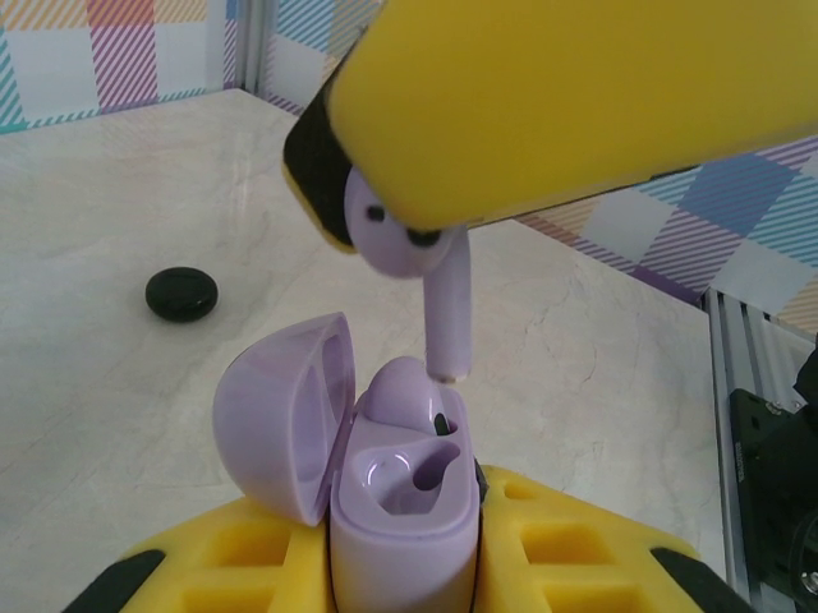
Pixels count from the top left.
Can you tell me if the closed black round case near 179,294 is too wide for a gripper that opens to 3 in? Answer: No.
right or left: where does the lavender charging case near 396,524 have to go to get to the closed black round case near 179,294? Answer: Left.
Should the lavender charging case near 396,524 go down or up in the frame in order to reach the closed black round case near 179,294? Answer: Up.
Is the lavender charging case near 396,524 at a larger or smaller distance from the camera than the closed black round case near 179,294? Say farther or closer. Answer: Closer.
